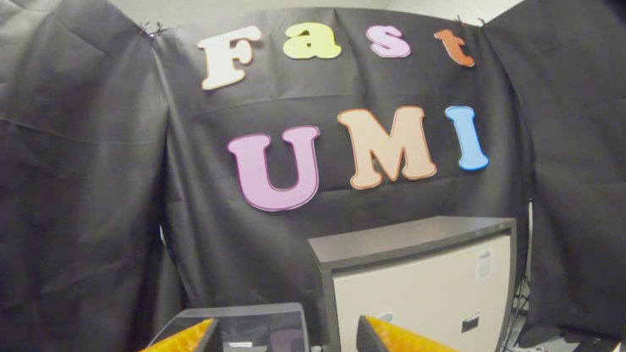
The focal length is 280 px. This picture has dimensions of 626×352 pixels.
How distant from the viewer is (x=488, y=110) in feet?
3.192

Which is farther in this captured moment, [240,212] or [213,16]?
[213,16]

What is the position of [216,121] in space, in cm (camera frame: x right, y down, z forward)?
(-31.8, -21.6, 87.5)

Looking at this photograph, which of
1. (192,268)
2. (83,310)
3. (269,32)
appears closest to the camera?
(83,310)

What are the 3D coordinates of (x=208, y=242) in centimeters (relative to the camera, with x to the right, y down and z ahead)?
(-33.4, 23.9, 81.7)

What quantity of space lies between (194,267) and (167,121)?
0.579 meters

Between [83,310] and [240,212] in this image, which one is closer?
[83,310]

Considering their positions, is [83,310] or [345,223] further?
[345,223]

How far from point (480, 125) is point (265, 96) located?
2.709 feet

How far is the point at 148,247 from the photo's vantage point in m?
0.725

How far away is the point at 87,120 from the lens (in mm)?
576

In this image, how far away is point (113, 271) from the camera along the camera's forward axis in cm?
56.0

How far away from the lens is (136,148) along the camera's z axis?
0.759 meters

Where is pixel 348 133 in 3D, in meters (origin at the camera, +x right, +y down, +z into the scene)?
(0.114, -0.160, 0.887)

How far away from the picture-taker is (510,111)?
3.209 ft

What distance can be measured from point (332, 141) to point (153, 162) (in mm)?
584

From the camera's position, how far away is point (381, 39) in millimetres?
981

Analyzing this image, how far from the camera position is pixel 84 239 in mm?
499

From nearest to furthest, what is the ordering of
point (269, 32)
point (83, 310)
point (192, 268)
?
point (83, 310)
point (192, 268)
point (269, 32)

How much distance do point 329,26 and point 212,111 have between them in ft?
1.990

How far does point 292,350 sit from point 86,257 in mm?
587

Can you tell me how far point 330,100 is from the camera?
90.9 centimetres

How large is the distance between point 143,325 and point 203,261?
321 mm
